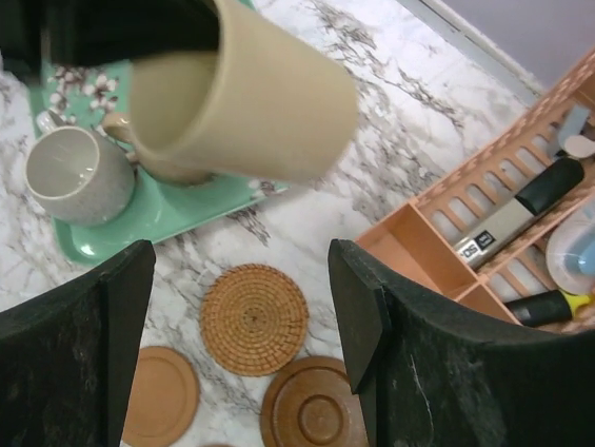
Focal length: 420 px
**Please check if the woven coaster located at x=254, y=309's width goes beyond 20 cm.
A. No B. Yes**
A.

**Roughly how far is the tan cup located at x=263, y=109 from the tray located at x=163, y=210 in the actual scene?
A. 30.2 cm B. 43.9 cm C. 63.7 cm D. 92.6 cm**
A.

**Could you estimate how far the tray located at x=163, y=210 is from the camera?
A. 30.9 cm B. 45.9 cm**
B.

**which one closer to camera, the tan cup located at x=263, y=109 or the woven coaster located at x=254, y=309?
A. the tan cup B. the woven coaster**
A.

